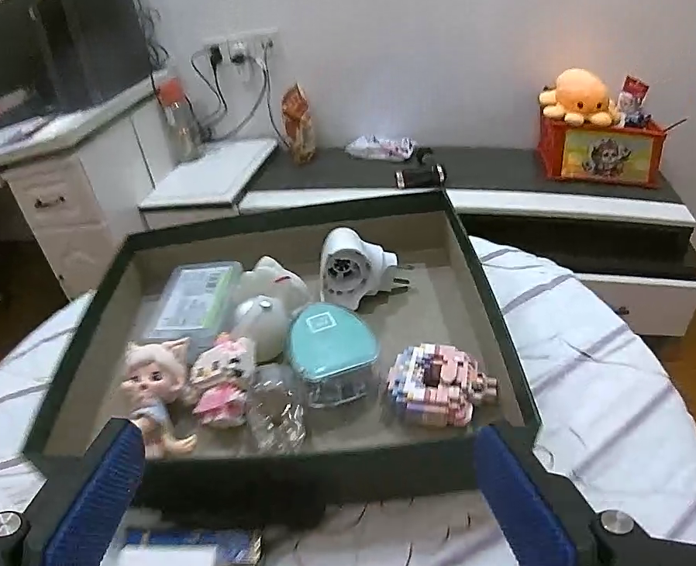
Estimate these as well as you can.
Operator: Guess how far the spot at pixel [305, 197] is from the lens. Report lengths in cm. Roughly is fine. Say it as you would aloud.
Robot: one hundred nineteen centimetres
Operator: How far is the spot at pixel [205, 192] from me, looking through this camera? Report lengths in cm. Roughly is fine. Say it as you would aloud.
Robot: one hundred twenty-three centimetres
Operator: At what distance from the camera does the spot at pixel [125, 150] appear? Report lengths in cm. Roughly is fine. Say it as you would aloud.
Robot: one hundred seventeen centimetres
